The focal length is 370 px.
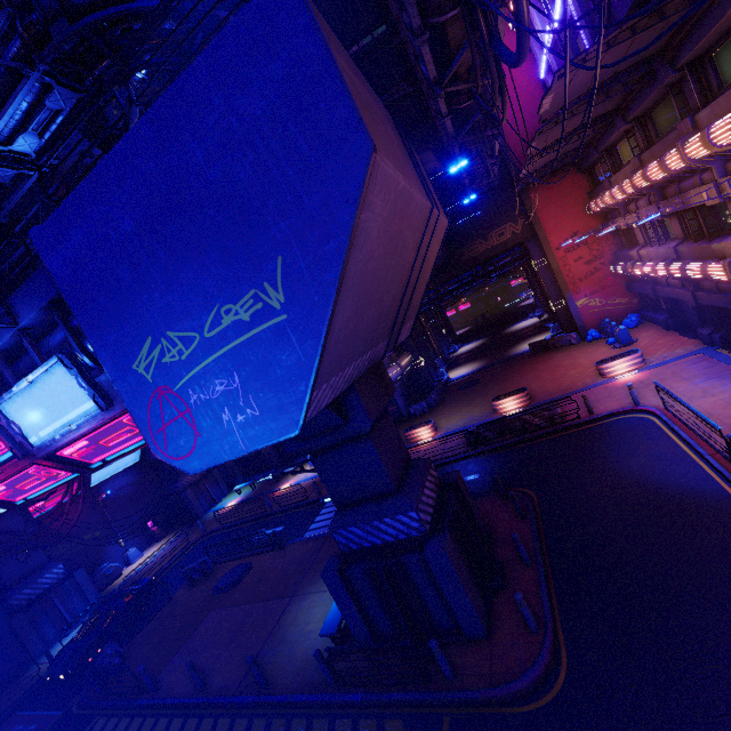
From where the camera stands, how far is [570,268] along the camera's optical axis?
28.0 metres

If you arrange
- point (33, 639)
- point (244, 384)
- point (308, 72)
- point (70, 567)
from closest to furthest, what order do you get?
point (308, 72) → point (244, 384) → point (33, 639) → point (70, 567)

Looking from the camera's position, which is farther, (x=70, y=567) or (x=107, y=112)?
(x=107, y=112)

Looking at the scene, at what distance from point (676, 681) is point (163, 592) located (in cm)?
2455

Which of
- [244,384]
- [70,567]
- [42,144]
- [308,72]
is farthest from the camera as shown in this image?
[70,567]

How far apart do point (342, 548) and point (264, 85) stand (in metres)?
11.3

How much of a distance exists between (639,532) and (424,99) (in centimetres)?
2314

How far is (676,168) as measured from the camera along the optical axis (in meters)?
14.2

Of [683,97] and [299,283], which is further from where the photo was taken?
[683,97]

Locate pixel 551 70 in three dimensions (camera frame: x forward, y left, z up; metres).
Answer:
(23.28, -11.82, 18.81)

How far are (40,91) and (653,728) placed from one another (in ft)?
82.6

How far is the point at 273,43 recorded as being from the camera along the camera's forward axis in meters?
5.27

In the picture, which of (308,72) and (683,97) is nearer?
(308,72)

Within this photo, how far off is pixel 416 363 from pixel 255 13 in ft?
105

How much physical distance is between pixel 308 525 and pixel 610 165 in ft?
91.6

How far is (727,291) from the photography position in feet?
51.9

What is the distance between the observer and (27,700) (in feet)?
57.5

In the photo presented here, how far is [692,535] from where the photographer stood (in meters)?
9.71

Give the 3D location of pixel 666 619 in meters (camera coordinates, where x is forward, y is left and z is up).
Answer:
(8.14, -6.70, -5.66)

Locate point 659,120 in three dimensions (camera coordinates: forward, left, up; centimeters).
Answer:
(1598, -1286, 1071)

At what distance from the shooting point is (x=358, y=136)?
522 centimetres

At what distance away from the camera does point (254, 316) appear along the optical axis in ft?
21.4

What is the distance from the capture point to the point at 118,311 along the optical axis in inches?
297
